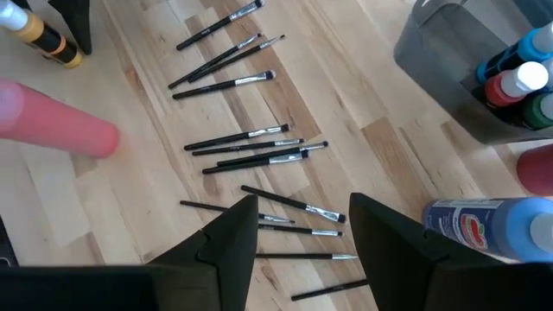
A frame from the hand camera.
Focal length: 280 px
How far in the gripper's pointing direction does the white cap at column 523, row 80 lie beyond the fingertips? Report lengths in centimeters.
16.5 centimeters
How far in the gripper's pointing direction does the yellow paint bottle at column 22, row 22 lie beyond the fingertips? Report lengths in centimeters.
23.4 centimeters
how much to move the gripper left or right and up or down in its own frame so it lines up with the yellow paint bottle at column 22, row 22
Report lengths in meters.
Left 0.292 meters and up 0.086 meters
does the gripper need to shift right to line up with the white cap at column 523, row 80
Yes
